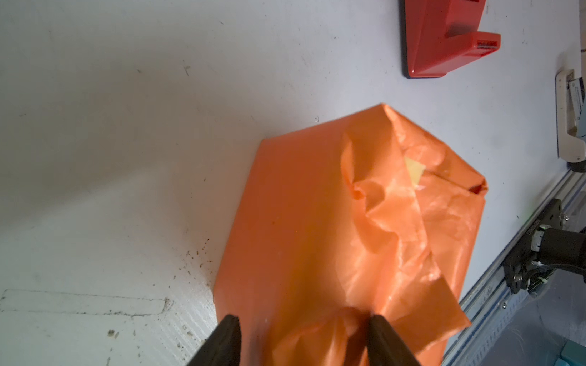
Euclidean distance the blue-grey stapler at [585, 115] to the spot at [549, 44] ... 13.3 centimeters.
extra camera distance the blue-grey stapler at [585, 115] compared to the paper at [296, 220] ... 29.5 centimeters.
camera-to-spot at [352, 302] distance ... 7.8 centimeters.
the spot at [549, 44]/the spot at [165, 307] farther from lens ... The spot at [549, 44].
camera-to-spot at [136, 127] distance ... 16.5 centimeters.
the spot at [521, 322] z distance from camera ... 42.9 centimeters.
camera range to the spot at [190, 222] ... 18.2 centimeters.
